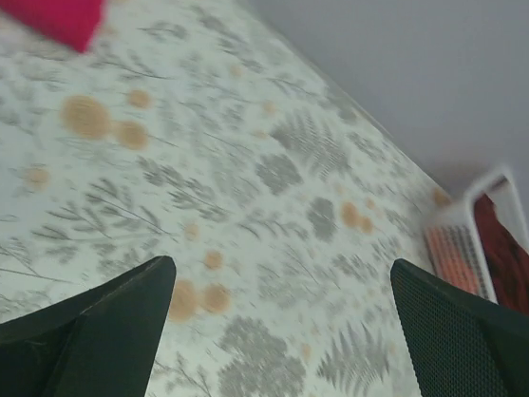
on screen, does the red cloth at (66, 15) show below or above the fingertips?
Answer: above
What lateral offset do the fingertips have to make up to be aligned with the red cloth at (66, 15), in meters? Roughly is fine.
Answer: 0.18 left
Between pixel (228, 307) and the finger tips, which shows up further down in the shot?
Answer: pixel (228, 307)
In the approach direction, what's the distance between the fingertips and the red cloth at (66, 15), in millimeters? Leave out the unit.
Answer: 234
